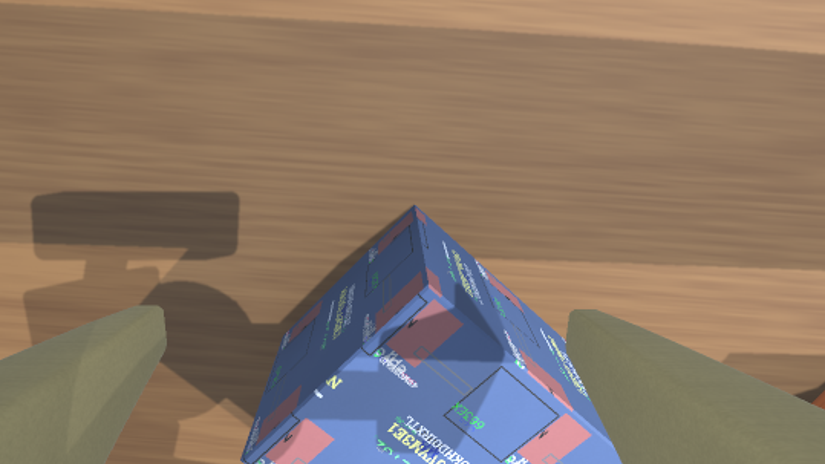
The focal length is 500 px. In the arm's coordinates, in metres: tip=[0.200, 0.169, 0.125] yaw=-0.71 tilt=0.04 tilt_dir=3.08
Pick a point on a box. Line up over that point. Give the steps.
Box: at (441, 415)
Spot straight below the gripper: (375, 196)
Offset right in the image ≈ 0.021 m
Offset up in the image ≈ -0.044 m
Image right, in the arm's axes = (cos(yaw), sin(yaw)) = (cos(-0.71), sin(-0.71)) = (0.758, -0.652)
Image up, in the arm's axes = (-sin(yaw), cos(yaw)) = (0.652, 0.758)
Move = offset right * image right + offset up * image up = 0.021 * (0.758, -0.652) + (-0.044) * (0.652, 0.758) = (-0.013, -0.047) m
Target = tip + move = (0.200, 0.169) + (-0.013, -0.047) = (0.187, 0.122) m
Distance to move = sqrt((-0.013)^2 + (-0.047)^2) = 0.049 m
Already lined up (within 0.02 m)? 0.049 >= 0.02, so no
